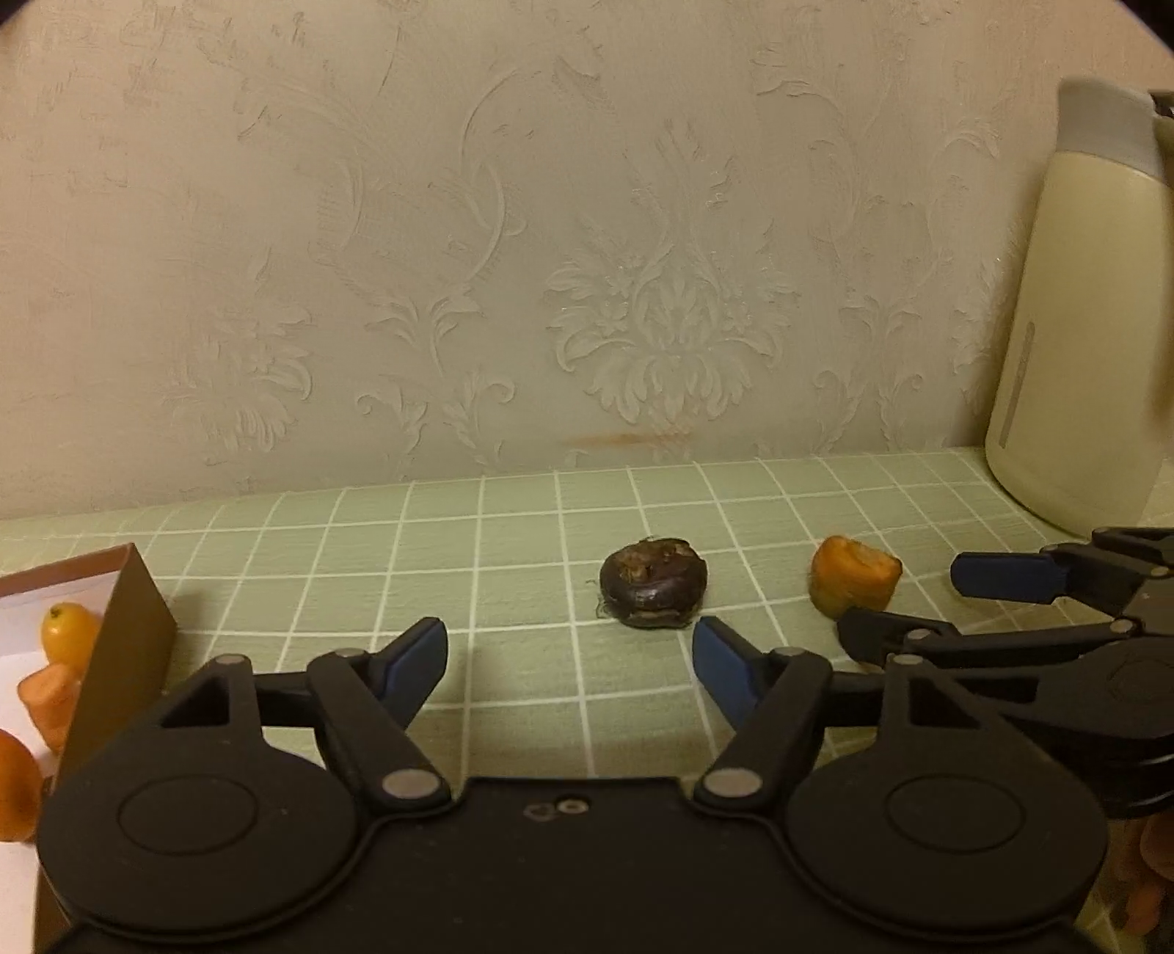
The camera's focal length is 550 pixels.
How broad is the dark brown round fruit?
A: 4.0 centimeters B: 2.2 centimeters
A
What is the distance between the brown-walled box located at column 122, row 632 and the dark brown round fruit located at column 654, row 584, measured point to point?
A: 19.8 centimeters B: 34.7 centimeters
A
How far away from the viewer does the dark brown round fruit sit?
A: 32.4 centimeters B: 19.0 centimeters
B
